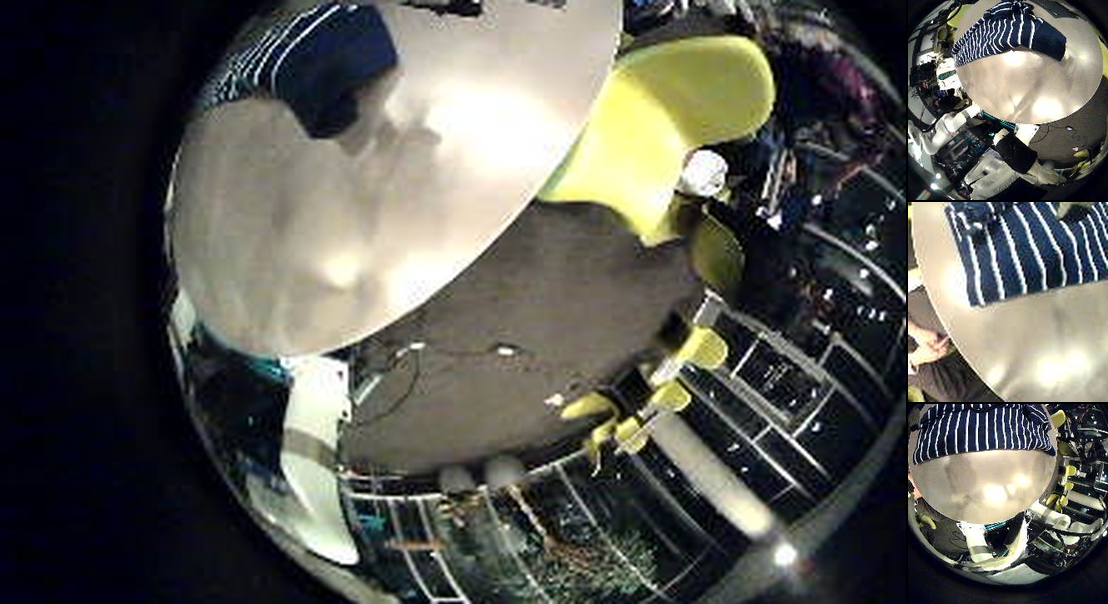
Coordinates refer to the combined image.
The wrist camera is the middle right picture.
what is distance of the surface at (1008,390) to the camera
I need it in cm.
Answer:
Its depth is about 19.7cm.
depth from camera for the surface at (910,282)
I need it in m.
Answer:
Close to 0.455m.
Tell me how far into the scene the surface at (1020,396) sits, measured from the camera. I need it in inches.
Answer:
Close to 7.7in.
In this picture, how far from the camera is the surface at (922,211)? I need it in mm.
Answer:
Around 198mm.
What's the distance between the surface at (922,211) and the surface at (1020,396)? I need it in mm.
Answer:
Just about 394mm.
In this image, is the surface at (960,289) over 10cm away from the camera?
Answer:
yes
